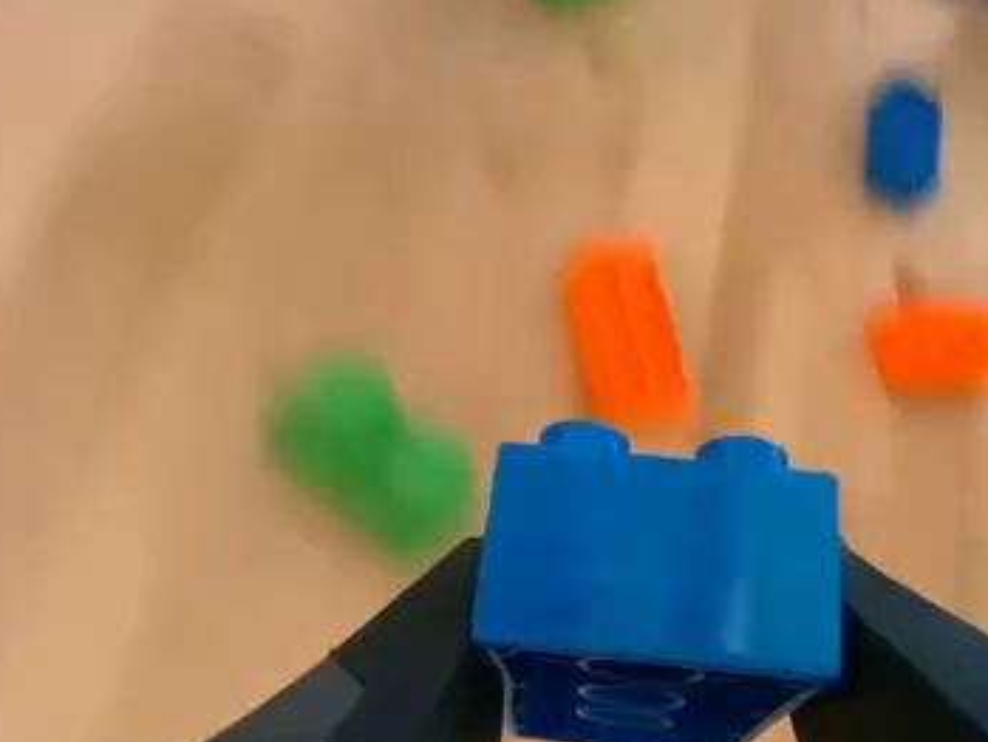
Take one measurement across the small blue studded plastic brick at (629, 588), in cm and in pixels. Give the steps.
Physical span: about 3.1 cm
Endpoints: (479, 574), (843, 610)
Span in pixels = sqrt((843 - 479)^2 + (610 - 574)^2) = 366 px
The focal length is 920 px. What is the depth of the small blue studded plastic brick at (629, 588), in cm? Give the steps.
Depth = focal length * physical span / span in pixels = 920 * 3.1 / 366 = 7.8 cm
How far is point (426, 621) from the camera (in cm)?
7.9
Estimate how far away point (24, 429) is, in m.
0.255
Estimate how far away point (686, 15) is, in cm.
43.5
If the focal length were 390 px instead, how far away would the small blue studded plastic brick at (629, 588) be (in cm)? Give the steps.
Depth = focal length * physical span / span in pixels = 390 * 3.1 / 366 = 3.3 cm
